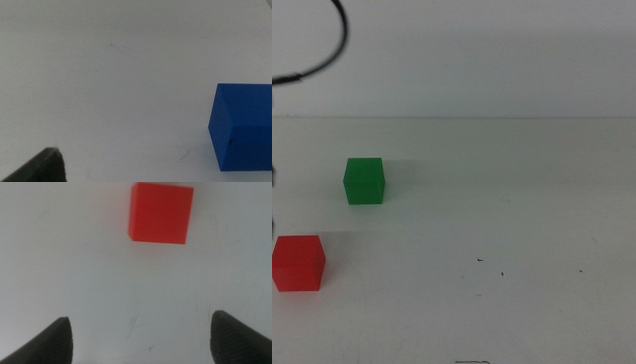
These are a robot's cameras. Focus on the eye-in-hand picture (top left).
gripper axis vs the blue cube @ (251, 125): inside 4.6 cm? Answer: no
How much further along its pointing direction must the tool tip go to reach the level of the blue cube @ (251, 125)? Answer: 14.0 cm
